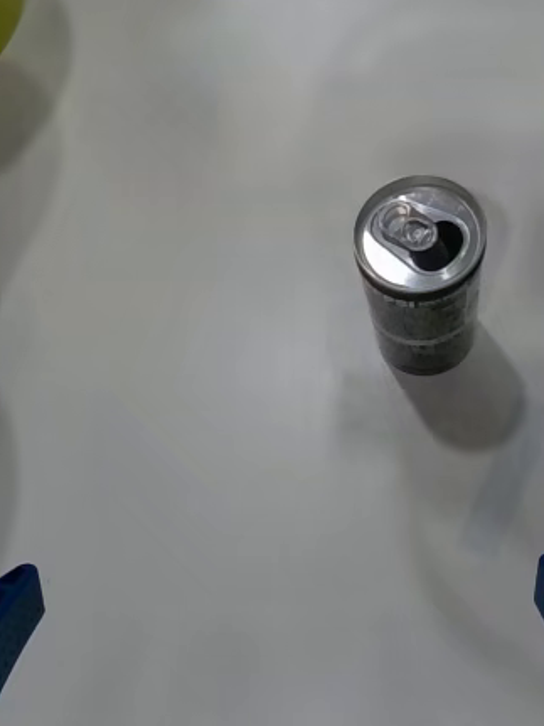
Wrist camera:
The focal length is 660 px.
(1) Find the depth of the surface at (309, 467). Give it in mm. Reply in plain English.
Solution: Looking through the camera, the surface at (309, 467) is about 345 mm away.
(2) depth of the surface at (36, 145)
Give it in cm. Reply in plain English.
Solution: The depth of the surface at (36, 145) is 46.9 cm.
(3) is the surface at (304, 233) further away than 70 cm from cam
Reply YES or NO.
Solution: NO
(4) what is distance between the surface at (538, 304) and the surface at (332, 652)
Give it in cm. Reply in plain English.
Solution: A string stretched from the surface at (538, 304) to the surface at (332, 652) would measure 20.6 cm.
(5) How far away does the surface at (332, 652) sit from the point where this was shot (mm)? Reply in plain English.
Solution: The surface at (332, 652) sits 311 mm from the camera.
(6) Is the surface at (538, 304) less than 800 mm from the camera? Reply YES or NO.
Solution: YES
